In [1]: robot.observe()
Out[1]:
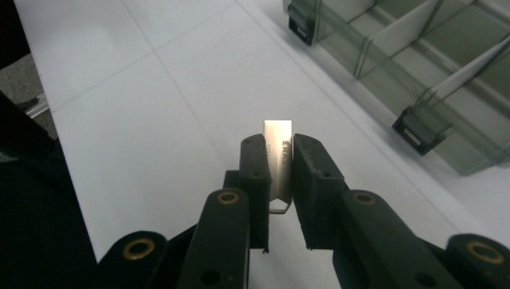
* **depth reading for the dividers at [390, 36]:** 17 cm.
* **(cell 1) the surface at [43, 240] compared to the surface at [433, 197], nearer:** The surface at [433, 197].
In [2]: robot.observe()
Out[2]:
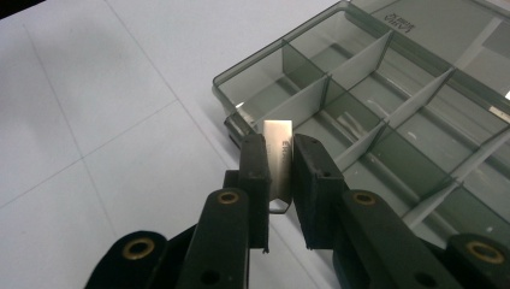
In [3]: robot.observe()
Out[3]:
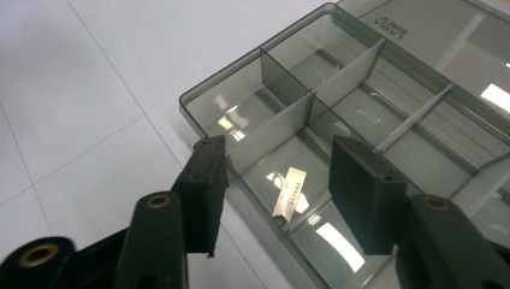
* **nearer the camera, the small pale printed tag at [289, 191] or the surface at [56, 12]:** The small pale printed tag at [289, 191].
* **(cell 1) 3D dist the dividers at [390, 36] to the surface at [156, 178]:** 19 cm.
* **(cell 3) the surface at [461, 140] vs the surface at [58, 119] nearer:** The surface at [461, 140].
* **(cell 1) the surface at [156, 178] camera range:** 19 cm.
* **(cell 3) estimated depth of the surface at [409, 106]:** 19 cm.
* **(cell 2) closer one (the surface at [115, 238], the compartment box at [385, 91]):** The surface at [115, 238].
